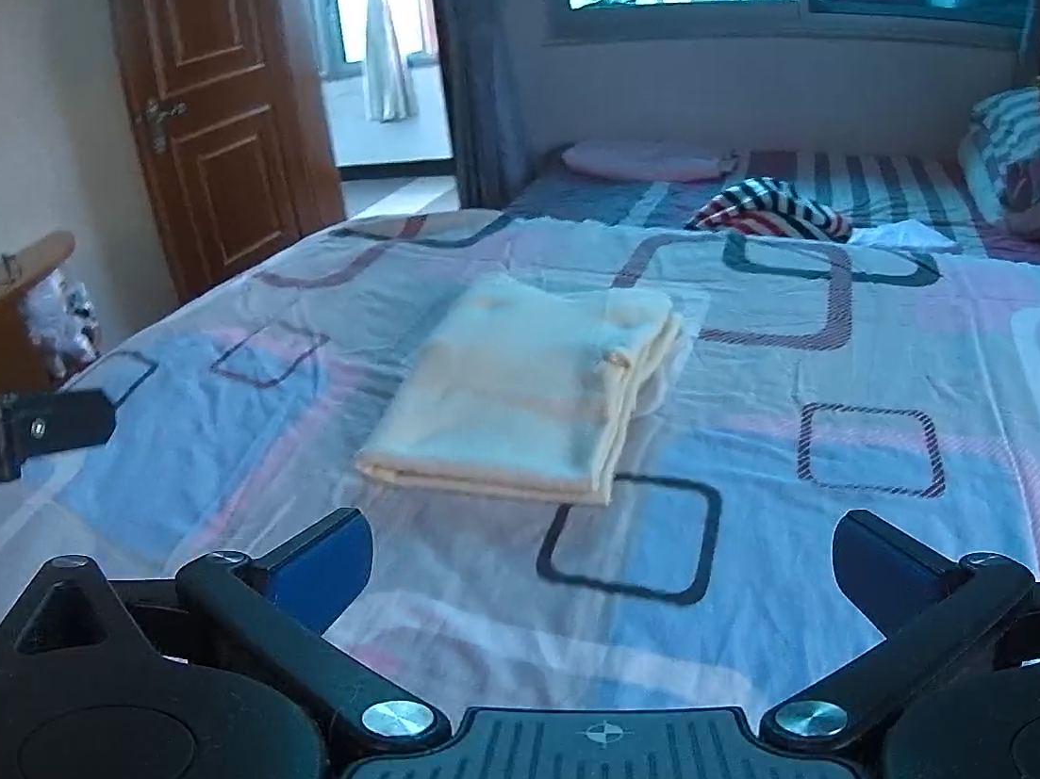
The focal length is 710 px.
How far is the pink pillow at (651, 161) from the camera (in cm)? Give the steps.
Real span ~ 51.5 cm
Endpoints: (562, 157), (730, 166)
Span in the image = sqrt((730 - 562)**2 + (166 - 157)**2) = 168 px
Distance = focal length * real span / span in the image = 710 * 51.5 / 168 = 217.6 cm
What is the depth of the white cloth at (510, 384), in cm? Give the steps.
Real span ~ 20.1 cm
Endpoints: (411, 374), (656, 401)
Span in the image = sqrt((656 - 411)**2 + (401 - 374)**2) = 246 px
Distance = focal length * real span / span in the image = 710 * 20.1 / 246 = 58.0 cm
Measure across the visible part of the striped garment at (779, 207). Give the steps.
Real span ~ 26.5 cm
Endpoints: (708, 201), (840, 213)
Span in the image = sqrt((840 - 708)**2 + (213 - 201)**2) = 133 px
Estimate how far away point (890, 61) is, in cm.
196.4
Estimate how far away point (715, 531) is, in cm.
42.9
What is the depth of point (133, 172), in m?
2.043
